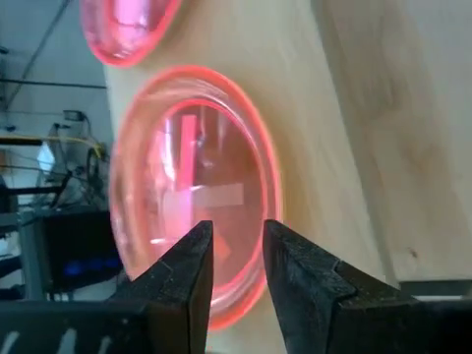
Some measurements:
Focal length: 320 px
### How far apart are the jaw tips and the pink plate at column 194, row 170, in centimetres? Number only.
9.8

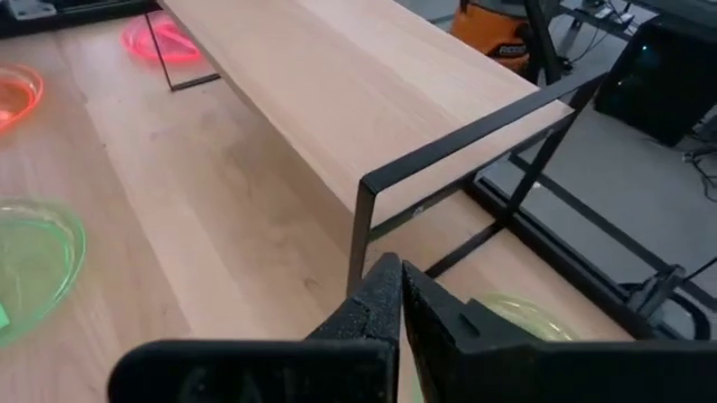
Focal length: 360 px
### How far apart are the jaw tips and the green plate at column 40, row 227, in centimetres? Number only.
36.2

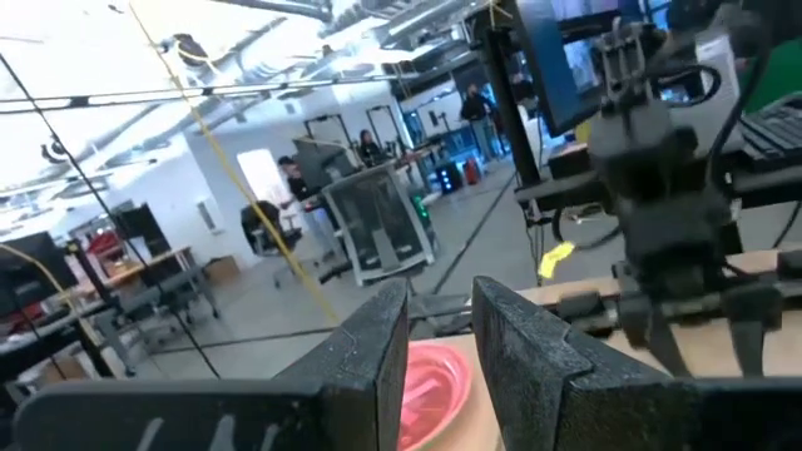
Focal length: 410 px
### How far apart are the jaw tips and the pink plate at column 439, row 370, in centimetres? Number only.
30.3

